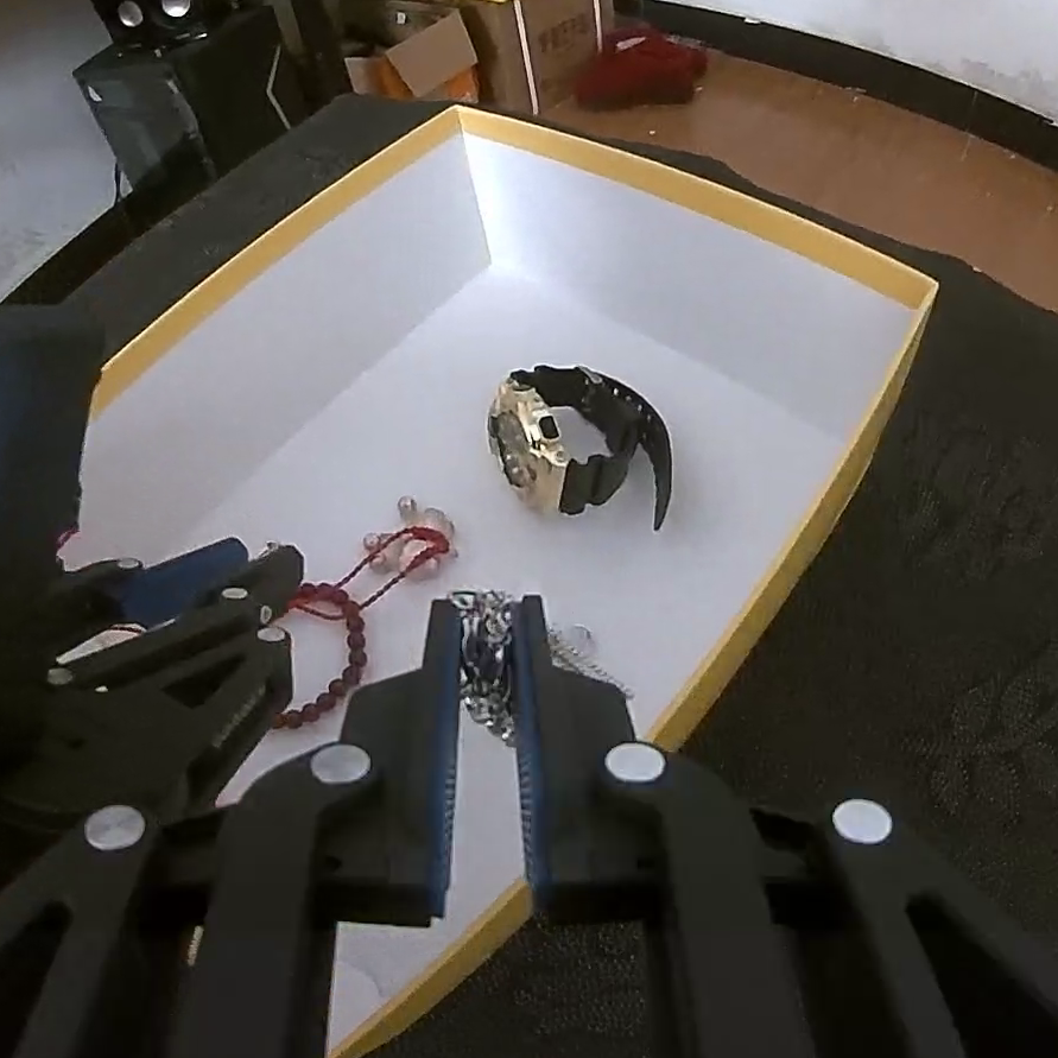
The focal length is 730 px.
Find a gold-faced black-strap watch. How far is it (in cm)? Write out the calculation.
Position in the image: (558, 485)
Edge pixels: (488, 427), (671, 456)
Apparent span = √((671 - 488)² + (456 - 427)²) = 185 px
True span ≈ 7.9 cm
Depth = focal length × true span / apparent span = 730 × 7.9 / 185 = 31.2 cm
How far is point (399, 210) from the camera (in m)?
0.344
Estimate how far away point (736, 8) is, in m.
1.336
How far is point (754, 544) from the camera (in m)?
0.287
